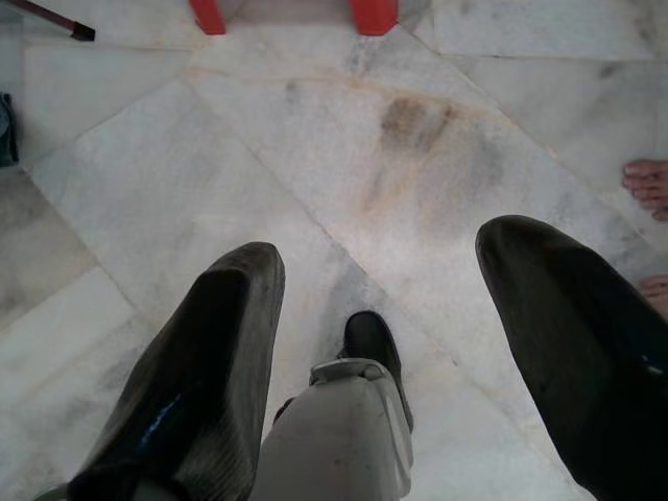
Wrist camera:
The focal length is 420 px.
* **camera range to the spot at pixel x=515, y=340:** 8.8 centimeters
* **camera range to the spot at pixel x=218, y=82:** 70.9 centimeters
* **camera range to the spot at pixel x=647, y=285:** 59.6 centimeters
